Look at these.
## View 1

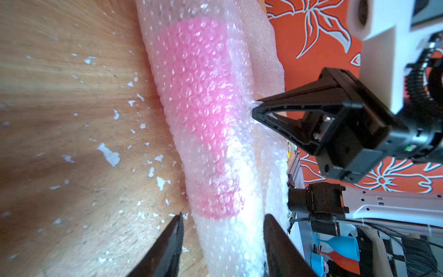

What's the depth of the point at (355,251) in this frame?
65.9 cm

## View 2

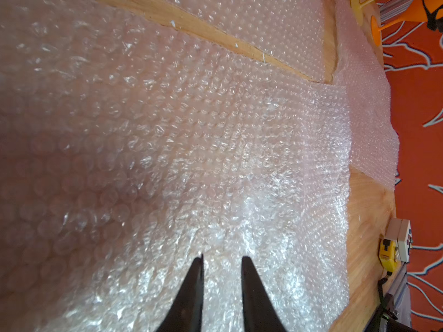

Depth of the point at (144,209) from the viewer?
12.1 cm

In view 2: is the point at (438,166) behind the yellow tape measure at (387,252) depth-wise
yes

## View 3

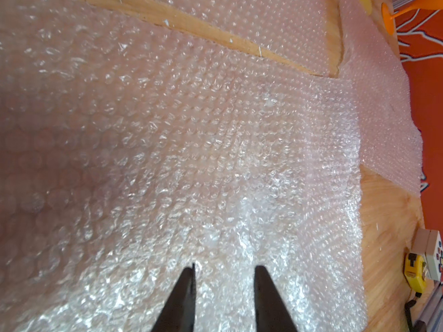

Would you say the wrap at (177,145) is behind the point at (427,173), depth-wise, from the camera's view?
no

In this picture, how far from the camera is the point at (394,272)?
40.7 cm

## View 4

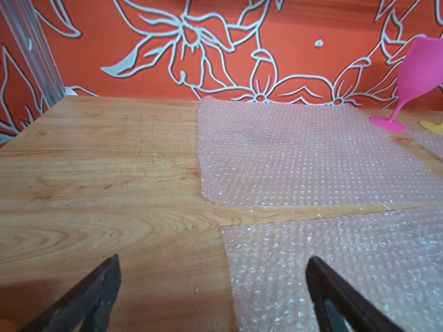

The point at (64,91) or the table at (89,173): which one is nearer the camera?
the table at (89,173)

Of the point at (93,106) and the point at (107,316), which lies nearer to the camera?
the point at (107,316)

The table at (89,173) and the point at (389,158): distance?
49.7 cm

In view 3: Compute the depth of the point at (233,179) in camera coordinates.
19.4 cm

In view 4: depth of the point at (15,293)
14.8 cm

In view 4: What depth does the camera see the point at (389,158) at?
35.0 cm

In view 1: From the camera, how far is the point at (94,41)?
12.8 cm

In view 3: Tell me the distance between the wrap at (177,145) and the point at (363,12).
48.7 cm

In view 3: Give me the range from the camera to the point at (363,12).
42.5 cm

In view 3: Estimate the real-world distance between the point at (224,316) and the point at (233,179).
9.8 cm

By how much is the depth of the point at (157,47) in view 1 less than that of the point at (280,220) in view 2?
6.2 cm

